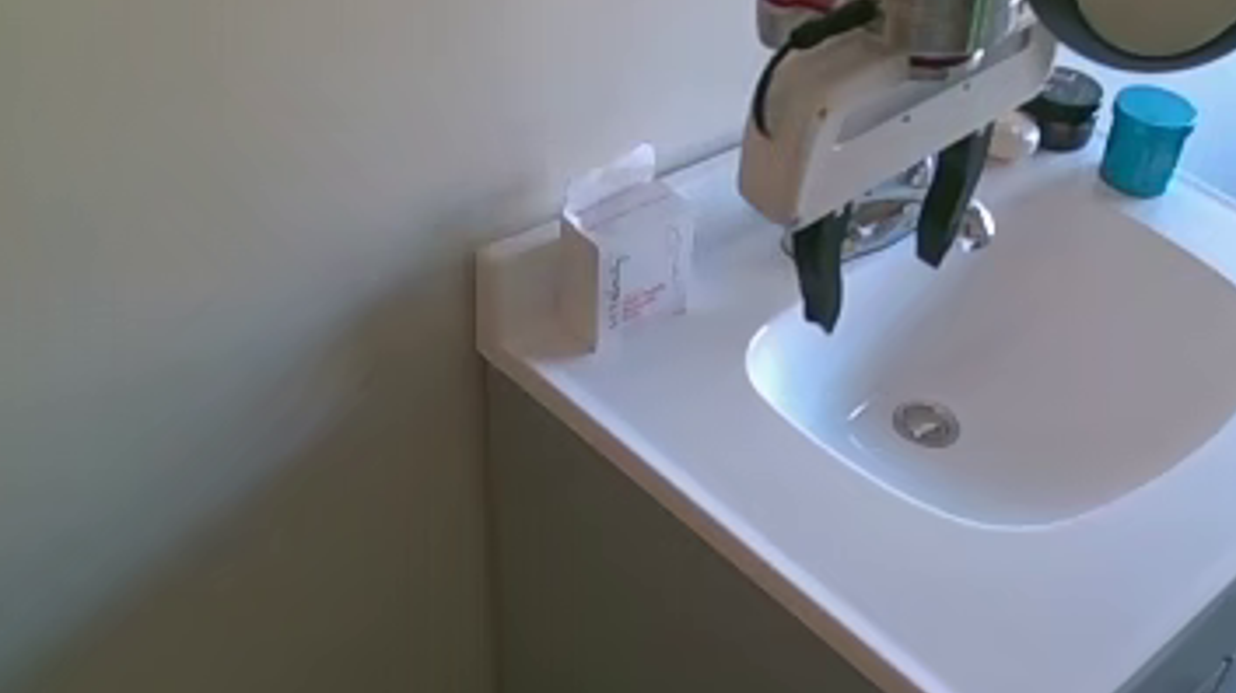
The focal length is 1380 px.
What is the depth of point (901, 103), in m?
0.655
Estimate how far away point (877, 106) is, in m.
0.641
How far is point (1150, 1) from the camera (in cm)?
48.9
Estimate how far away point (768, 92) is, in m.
0.596
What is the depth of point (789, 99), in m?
0.604
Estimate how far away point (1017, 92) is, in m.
0.724
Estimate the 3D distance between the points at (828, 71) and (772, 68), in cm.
3.1
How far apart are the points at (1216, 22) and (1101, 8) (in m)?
0.042
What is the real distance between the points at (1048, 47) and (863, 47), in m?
0.135
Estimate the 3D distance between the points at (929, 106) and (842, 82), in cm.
7.6
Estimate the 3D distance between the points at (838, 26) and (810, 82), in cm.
2.8
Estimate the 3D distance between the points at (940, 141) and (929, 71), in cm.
6.3
